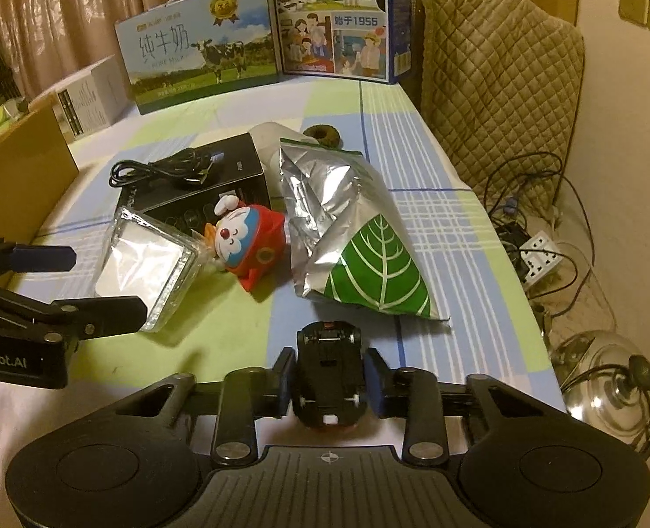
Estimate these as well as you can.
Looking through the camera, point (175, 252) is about twenty centimetres away.
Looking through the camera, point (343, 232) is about nineteen centimetres away.
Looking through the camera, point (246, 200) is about twenty-four centimetres away.
